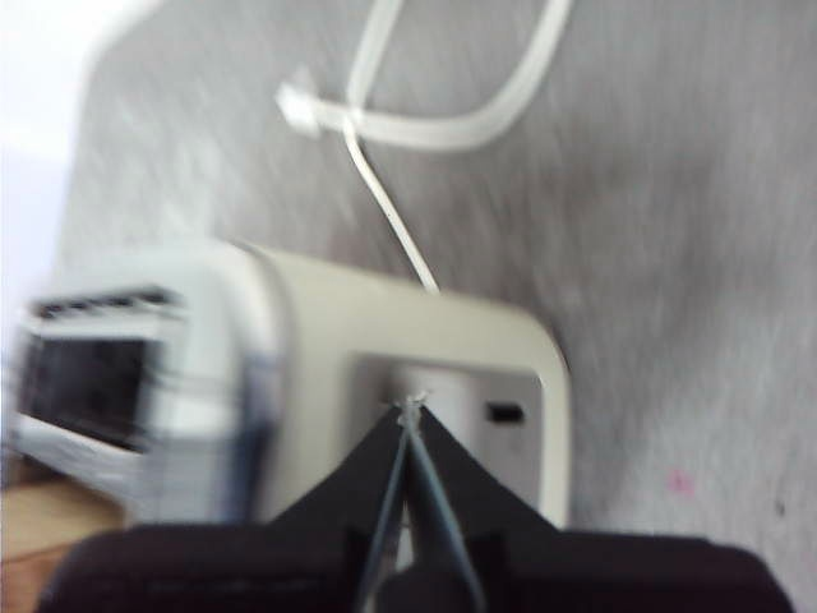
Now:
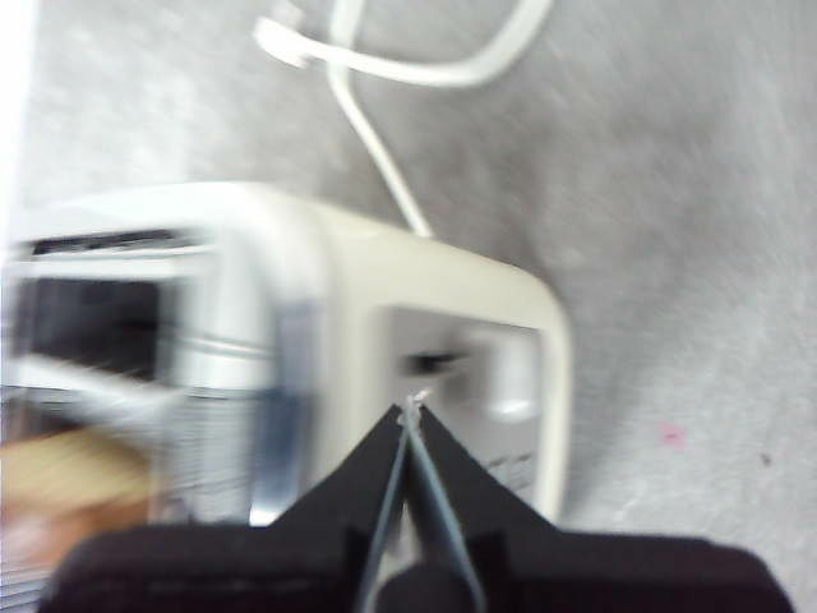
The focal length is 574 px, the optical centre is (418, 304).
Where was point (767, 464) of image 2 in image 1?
[782, 513]
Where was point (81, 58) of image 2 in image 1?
[121, 128]
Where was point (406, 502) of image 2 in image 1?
on the gripper
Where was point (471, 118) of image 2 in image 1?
[474, 168]
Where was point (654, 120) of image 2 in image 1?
[649, 163]
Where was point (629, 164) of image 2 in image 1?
[627, 206]
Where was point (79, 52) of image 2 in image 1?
[120, 123]
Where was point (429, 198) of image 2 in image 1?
[435, 246]
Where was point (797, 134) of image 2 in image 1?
[792, 170]
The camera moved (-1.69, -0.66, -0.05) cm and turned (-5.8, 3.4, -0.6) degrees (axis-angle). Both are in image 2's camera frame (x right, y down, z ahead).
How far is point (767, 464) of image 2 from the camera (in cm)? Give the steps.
In image 1: (782, 513)
Lens distortion: small
With the camera's turn undone = (782, 513) rotated by (5.8, -3.4, 0.6) degrees = (724, 447)
Parallax in x = 724 - 767 = -43 px
Pixels from centre = 724 - 418 = 306 px
Depth = (focal length * move right - pixels from centre * move ahead) / parallax = (574 * (-1.69) - 306 * (-0.05)) / (-43) = (-970.06 - (-15.3)) / (-43) = -954.76 / (-43) = 22.2 cm
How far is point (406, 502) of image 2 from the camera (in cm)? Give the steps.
In image 1: it moves with the camera, so can't triangulate
Depth by eye ~ 11.8 cm
